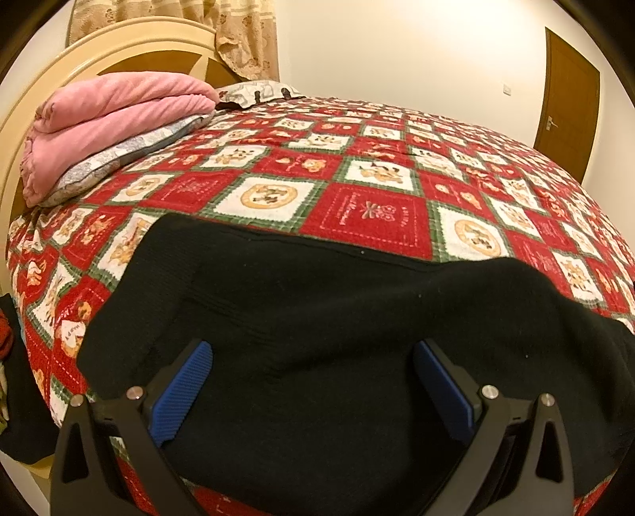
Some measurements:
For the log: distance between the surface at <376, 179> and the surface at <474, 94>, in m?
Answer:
2.165
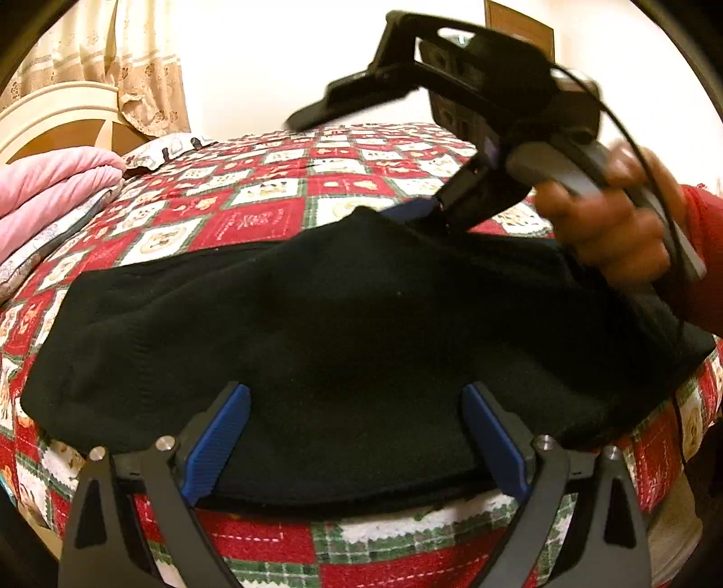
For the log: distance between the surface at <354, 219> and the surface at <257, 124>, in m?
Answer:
2.098
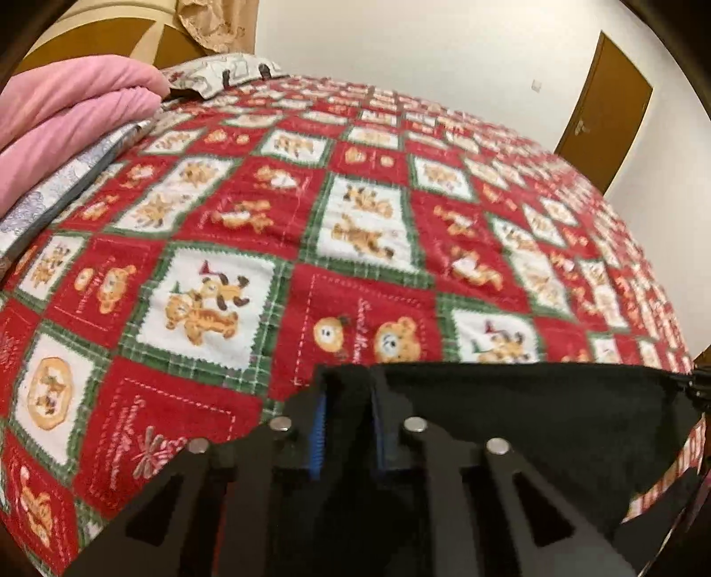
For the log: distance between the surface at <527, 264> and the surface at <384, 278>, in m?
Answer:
0.197
